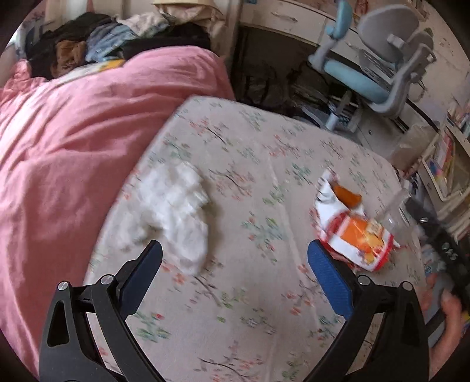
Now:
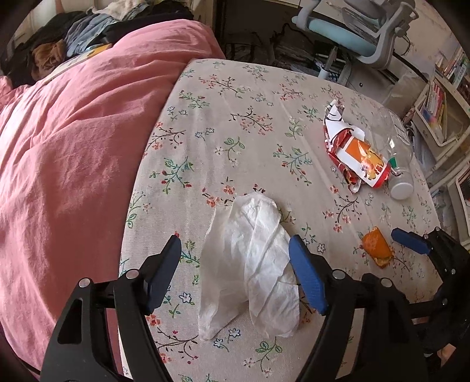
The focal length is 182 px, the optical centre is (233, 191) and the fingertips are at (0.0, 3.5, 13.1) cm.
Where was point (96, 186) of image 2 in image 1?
[69, 224]
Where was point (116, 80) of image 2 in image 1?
[106, 112]
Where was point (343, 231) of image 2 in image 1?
[301, 315]
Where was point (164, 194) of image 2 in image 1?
[124, 252]
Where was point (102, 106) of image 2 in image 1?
[88, 140]
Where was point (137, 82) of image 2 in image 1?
[126, 117]
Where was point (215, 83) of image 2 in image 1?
[204, 128]
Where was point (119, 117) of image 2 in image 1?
[99, 157]
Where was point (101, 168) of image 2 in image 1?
[76, 208]
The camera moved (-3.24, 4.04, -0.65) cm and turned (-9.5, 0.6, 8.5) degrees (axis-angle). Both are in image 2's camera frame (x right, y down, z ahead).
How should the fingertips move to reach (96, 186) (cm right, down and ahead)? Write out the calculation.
Same point in image 1: (69, 224)
Lens distortion: too large to triangulate
Estimated depth ≈ 12.9 cm
Right of the camera ≈ -12.3 cm
Down from the camera ≈ -0.4 cm
Offset = (right, down, depth) - fingertips = (-12.3, -0.4, 12.9) - (0.0, 3.5, 13.1) = (-12.3, -3.9, -0.2) cm
Is that point where the fingertips would close? no
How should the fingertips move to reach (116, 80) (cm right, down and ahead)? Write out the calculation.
Same point in image 1: (106, 112)
Lens distortion: too large to triangulate
Estimated depth ≈ 17.3 cm
Right of the camera ≈ -16.0 cm
Down from the camera ≈ -15.0 cm
Offset = (right, down, depth) - fingertips = (-16.0, -15.0, 17.3) - (0.0, 3.5, 13.1) = (-16.0, -18.5, 4.2) cm
Is that point where the fingertips would close? no
